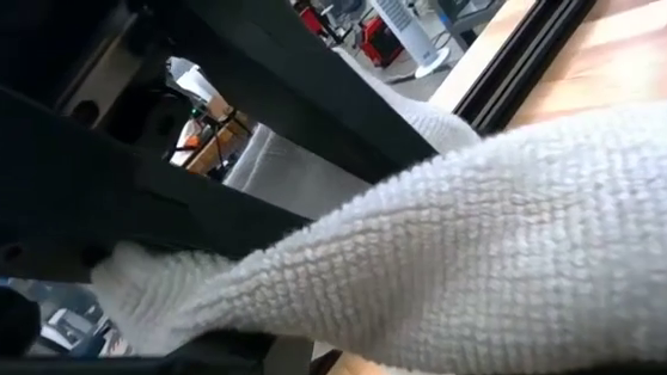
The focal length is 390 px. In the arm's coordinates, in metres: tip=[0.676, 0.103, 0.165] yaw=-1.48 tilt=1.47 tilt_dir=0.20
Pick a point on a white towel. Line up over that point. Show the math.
White towel: pixel (152, 287)
Going straight down, the gripper lands: below the image
Gap right in the image: about -0.012 m
Gap up in the image: about -0.035 m, after correcting for the viewing angle (in raw pixels, the point is above the landing spot)
Image right, in the arm's axes = (cos(yaw), sin(yaw)) = (cos(-1.48), sin(-1.48)) = (0.091, -0.996)
Image up, in the arm's axes = (-sin(yaw), cos(yaw)) = (0.996, 0.091)
Move = gap right * image right + gap up * image up = -0.012 * (0.091, -0.996) + (-0.035) * (0.996, 0.091) = (-0.036, 0.009) m
New position = tip + move = (0.676, 0.103) + (-0.036, 0.009) = (0.640, 0.112) m
Length of the move = sqrt((-0.036)^2 + 0.009^2) = 0.037 m
Already lined up (within 0.02 m)? 0.037 >= 0.02, so no
